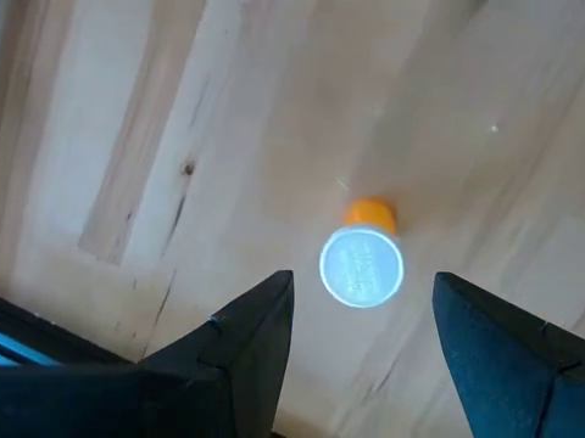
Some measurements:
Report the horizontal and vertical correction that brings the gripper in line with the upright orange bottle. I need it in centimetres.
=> left: 0.2 cm, then up: 0.2 cm
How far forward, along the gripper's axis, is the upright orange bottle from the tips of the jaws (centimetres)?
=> 1.7 cm
